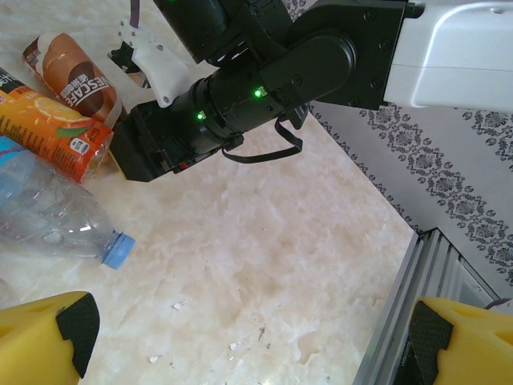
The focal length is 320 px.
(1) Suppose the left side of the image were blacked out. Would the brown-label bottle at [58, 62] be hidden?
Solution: yes
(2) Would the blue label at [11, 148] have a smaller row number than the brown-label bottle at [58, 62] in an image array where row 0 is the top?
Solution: no
